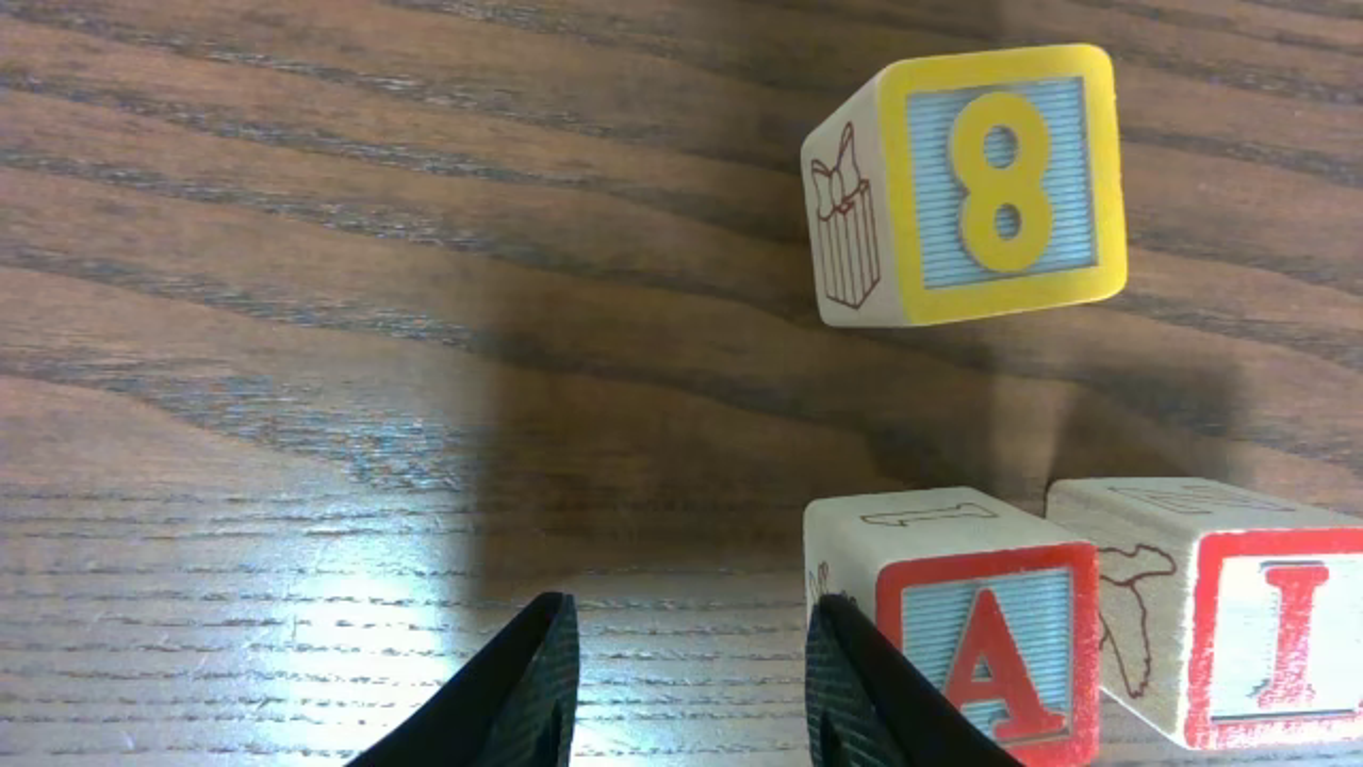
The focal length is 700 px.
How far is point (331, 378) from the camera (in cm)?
10.1
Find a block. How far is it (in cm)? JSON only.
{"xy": [963, 162], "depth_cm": 7.9}
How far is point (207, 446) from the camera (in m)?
0.099
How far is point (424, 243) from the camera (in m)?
0.101
